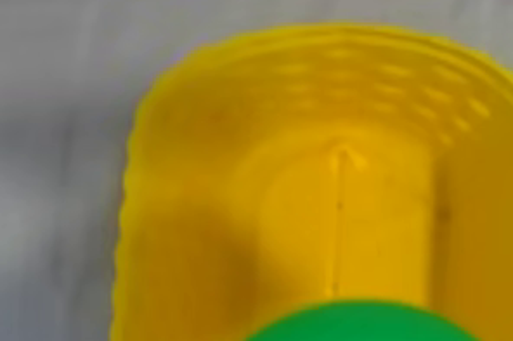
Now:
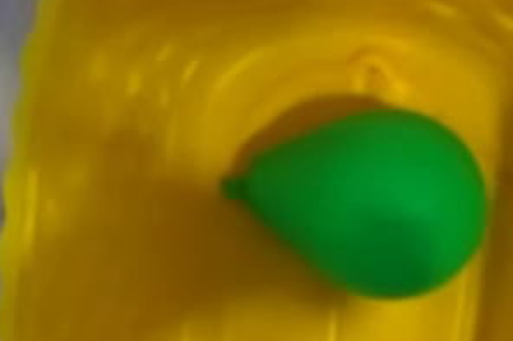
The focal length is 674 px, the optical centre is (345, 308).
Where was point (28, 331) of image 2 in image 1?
[134, 308]
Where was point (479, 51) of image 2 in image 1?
[412, 132]
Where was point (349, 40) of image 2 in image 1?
[326, 134]
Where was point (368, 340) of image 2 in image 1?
hidden
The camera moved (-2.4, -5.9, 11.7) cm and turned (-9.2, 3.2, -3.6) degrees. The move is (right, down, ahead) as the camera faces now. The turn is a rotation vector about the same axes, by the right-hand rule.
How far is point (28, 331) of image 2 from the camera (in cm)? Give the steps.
In image 1: (134, 308)
Lens distortion: too large to triangulate
Depth: about 16.6 cm
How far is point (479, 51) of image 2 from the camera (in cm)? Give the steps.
In image 1: (412, 132)
Lens distortion: too large to triangulate
Depth: about 23.5 cm
